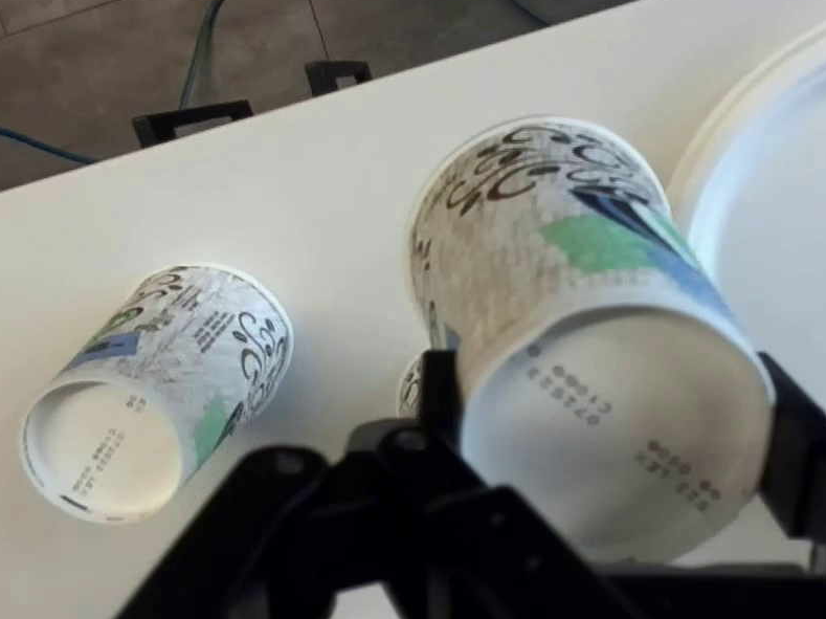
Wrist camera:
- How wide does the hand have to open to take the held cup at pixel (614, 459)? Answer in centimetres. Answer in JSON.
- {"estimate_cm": 5.6}
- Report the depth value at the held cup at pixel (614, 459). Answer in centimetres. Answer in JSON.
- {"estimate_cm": 14.9}
